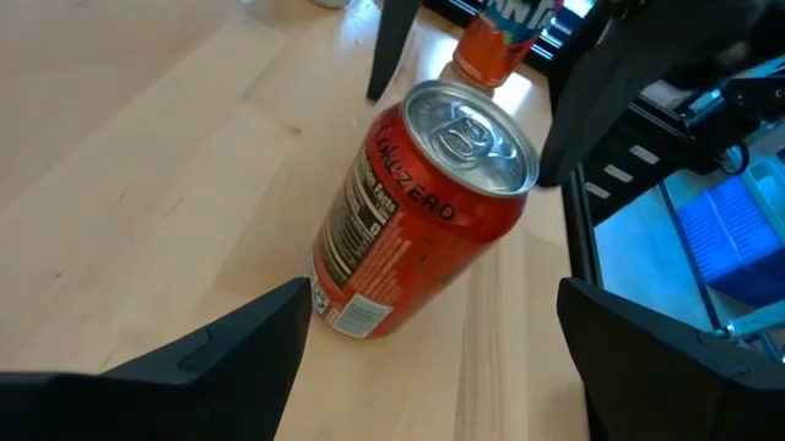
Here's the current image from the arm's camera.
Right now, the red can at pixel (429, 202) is 1.2 in from the gripper tips.
